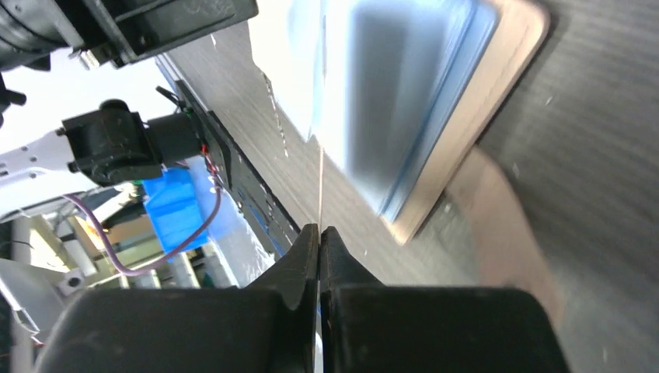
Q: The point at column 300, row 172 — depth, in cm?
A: 23.3
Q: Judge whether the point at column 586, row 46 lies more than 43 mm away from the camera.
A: yes
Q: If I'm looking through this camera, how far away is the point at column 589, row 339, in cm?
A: 9.3
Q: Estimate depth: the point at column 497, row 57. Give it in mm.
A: 85
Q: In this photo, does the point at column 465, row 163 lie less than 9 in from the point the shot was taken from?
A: yes
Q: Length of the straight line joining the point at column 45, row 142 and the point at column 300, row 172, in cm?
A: 31.9
